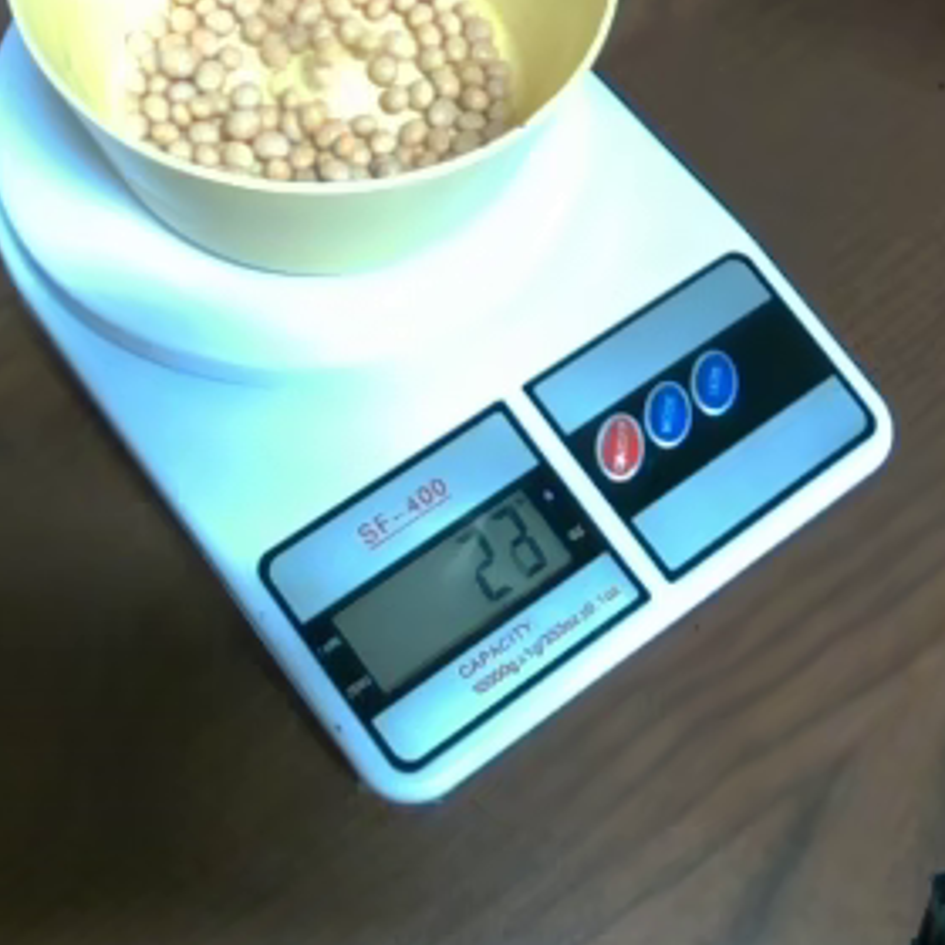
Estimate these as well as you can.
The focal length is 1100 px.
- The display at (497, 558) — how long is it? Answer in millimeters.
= 51
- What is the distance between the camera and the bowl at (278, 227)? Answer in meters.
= 0.209
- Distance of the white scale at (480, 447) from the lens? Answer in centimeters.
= 24.4
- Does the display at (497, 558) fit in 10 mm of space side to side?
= No
